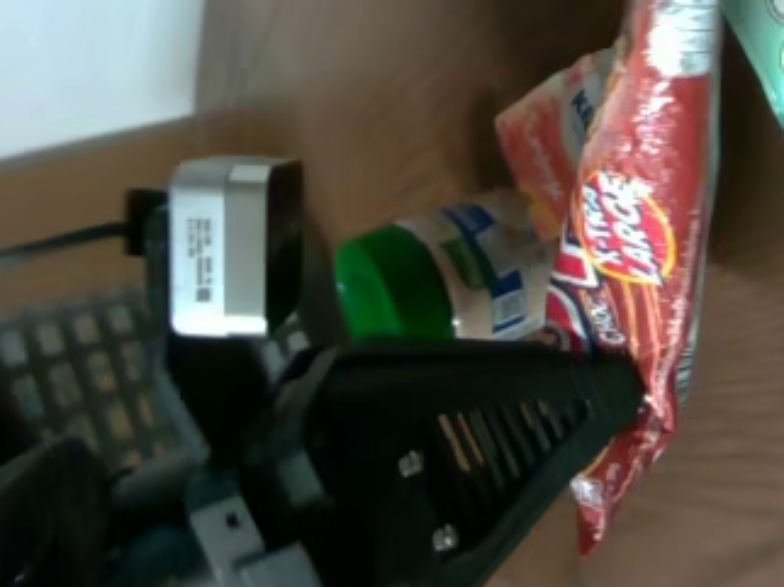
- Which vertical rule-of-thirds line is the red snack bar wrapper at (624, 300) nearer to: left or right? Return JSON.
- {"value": "right"}
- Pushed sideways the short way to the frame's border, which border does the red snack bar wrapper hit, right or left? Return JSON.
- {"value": "right"}
